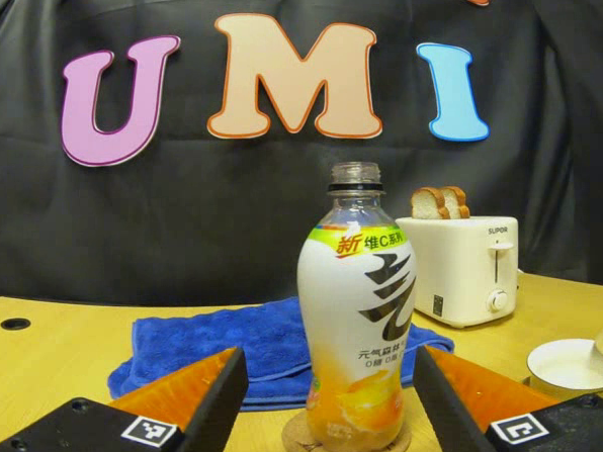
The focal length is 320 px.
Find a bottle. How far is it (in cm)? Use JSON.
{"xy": [355, 278], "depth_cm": 14.2}
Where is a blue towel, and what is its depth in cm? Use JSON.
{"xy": [175, 341], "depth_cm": 28.7}
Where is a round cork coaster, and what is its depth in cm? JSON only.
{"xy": [306, 450], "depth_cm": 17.1}
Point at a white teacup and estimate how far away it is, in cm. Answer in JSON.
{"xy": [571, 371], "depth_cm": 19.0}
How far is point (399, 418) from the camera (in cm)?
16.6
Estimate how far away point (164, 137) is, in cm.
55.4
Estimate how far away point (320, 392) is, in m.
0.16
